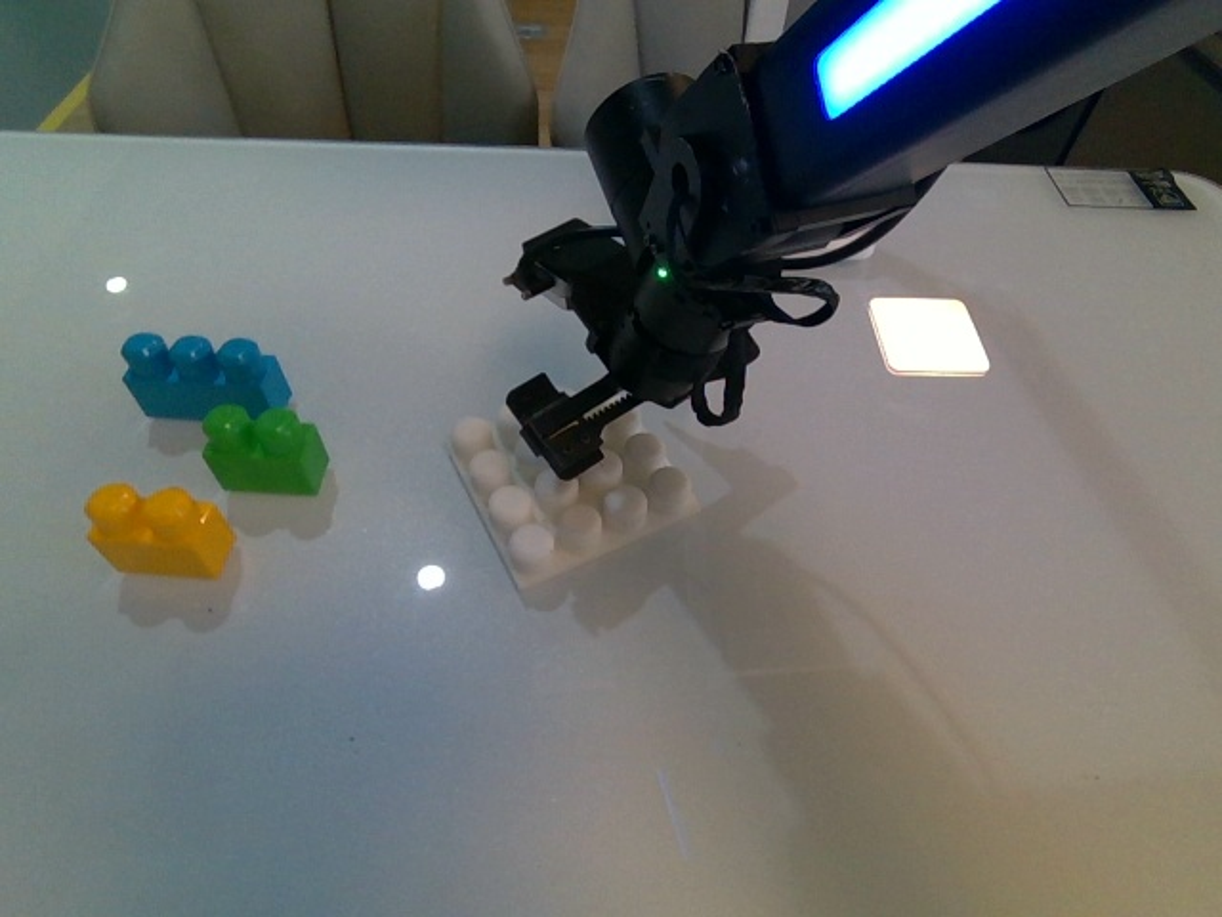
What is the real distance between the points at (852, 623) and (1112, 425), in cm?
28.6
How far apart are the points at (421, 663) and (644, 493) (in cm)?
16.9
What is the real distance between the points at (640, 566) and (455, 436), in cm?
15.5
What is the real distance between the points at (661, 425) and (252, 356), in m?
0.287
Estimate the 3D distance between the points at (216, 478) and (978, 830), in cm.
49.5
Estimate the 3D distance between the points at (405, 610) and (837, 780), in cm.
27.2
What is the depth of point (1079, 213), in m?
0.825
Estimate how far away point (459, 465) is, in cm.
50.6
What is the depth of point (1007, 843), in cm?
37.7
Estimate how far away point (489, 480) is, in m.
0.484
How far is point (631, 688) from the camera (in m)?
0.434
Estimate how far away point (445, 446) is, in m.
0.522
